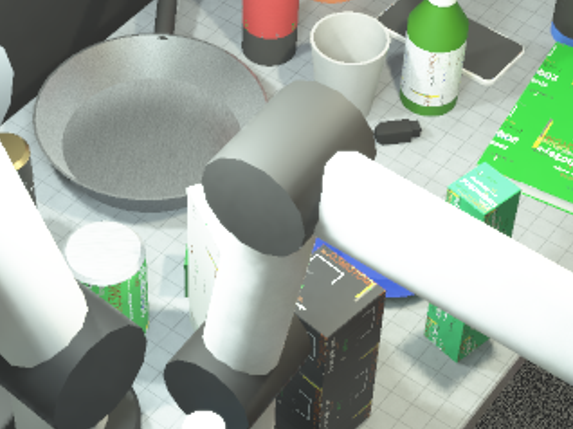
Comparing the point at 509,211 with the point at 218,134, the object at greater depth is the point at 218,134.
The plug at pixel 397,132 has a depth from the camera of 1.6 m.
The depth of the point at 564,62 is 1.7 m.
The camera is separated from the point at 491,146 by 1.6 m.
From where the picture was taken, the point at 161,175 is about 1.6 m away.
